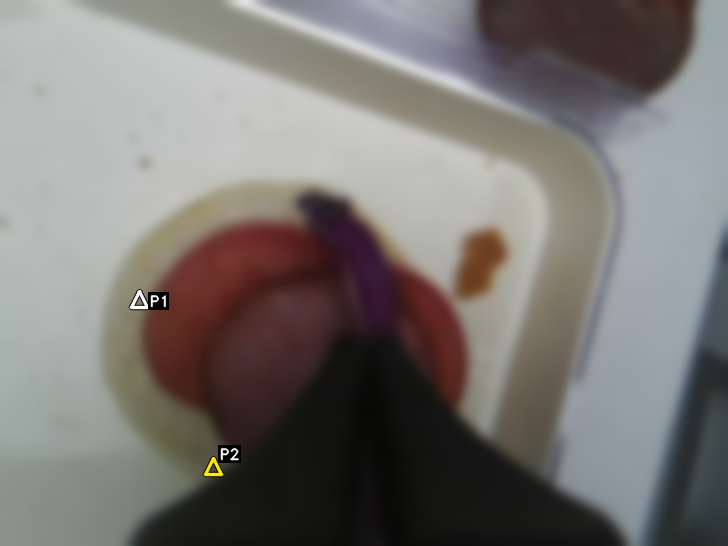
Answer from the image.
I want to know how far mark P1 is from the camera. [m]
0.15

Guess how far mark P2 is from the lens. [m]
0.16

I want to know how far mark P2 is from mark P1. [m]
0.05

